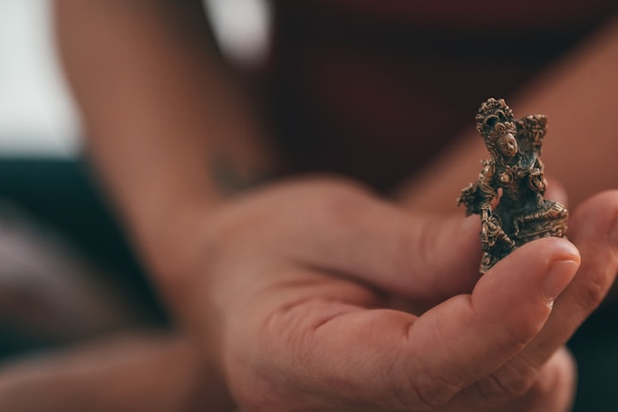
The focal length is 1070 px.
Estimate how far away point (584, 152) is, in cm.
34.2
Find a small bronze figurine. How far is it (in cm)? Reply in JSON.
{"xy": [512, 185], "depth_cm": 27.8}
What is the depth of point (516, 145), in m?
0.28
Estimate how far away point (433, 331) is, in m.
0.25
